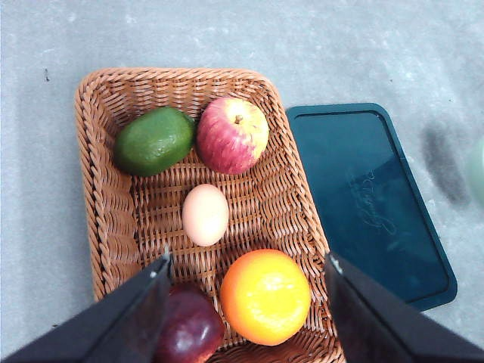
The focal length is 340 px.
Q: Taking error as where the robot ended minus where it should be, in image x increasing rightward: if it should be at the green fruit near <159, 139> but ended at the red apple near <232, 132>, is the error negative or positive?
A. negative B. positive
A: B
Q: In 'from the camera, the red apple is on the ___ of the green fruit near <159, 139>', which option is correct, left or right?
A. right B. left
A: A
